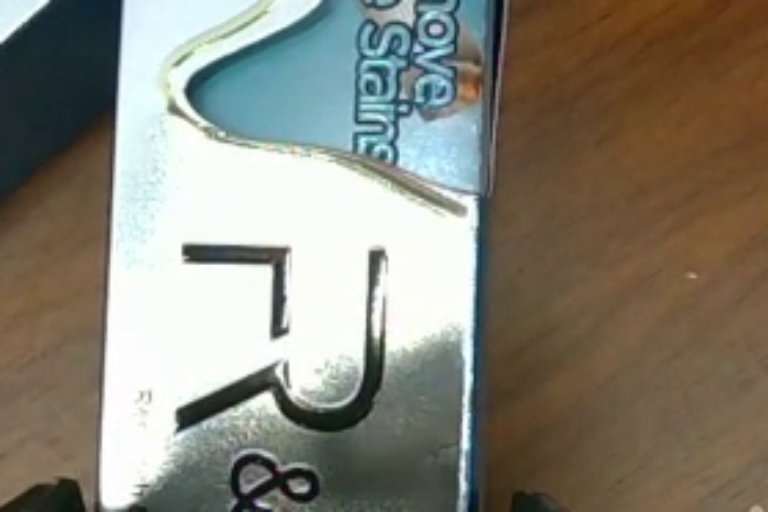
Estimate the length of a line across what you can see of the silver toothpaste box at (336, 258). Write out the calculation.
Actual span ≈ 4.6 cm
Edges: (113, 247), (481, 266)
Apparent span = √((481 - 113)² + (266 - 247)²) = 368 px
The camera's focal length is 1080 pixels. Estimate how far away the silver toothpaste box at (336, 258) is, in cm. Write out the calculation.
Depth = focal length · actual span / apparent span = 1080 · 4.6 / 368 = 13.5 cm
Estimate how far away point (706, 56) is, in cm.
16.8
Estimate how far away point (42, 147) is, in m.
0.169
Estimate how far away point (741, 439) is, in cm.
16.6
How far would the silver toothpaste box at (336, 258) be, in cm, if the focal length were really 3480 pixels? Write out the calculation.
Depth = focal length · actual span / apparent span = 3480 · 4.6 / 368 = 43.5 cm
